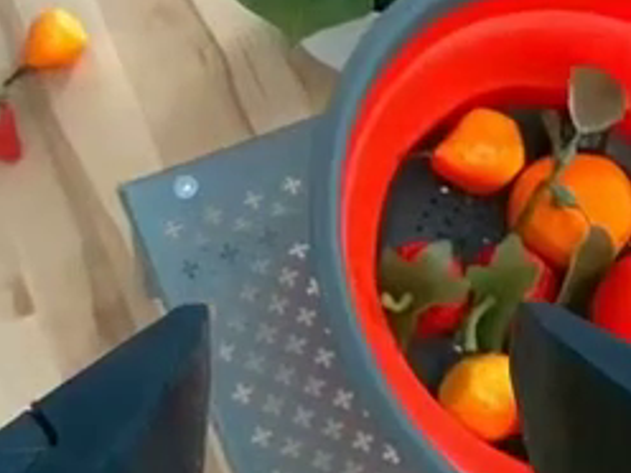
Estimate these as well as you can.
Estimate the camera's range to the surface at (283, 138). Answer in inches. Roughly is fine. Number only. 13
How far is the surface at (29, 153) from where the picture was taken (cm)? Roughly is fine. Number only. 44
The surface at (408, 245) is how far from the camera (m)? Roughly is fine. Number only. 0.29
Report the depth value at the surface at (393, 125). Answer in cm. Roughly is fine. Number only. 28
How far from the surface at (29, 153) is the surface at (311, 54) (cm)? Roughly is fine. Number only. 17
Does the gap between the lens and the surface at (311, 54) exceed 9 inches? yes
